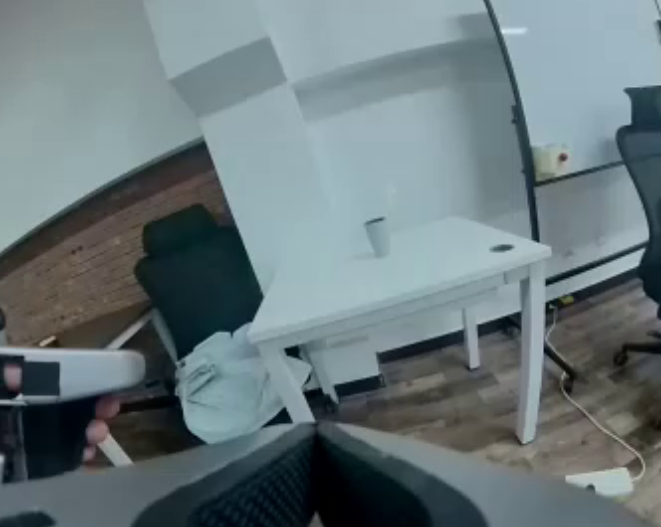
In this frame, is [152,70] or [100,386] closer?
[100,386]

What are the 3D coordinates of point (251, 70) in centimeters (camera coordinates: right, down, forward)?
(-28.8, -73.0, 101.2)

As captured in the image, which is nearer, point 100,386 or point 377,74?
point 100,386

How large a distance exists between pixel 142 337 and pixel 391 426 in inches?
56.82

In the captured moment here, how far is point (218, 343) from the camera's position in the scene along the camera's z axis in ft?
3.95

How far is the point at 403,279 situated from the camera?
0.77 metres

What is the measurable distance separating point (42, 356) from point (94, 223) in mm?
1782

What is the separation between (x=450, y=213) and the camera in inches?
55.28

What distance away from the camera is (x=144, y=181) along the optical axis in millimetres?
1377

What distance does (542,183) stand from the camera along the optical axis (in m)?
1.05

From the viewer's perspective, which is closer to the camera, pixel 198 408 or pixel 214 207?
pixel 198 408

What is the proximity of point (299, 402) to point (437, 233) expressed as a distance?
0.75 m

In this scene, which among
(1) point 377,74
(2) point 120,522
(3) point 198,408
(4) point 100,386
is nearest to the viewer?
(2) point 120,522

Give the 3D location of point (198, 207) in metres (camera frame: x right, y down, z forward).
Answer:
(-0.614, -0.265, 1.322)

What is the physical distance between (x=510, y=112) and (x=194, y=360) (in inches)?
70.82

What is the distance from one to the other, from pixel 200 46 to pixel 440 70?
1.02 metres

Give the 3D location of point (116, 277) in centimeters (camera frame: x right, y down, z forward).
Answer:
(-124.5, 6.9, 152.3)

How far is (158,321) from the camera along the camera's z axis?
1498 millimetres

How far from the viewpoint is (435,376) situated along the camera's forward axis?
4.598ft

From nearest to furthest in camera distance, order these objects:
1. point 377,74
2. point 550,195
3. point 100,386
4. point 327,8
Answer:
point 100,386
point 327,8
point 377,74
point 550,195

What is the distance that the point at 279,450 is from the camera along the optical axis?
8.9cm

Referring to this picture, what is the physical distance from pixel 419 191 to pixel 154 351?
66.95 inches

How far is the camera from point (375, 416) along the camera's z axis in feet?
4.21
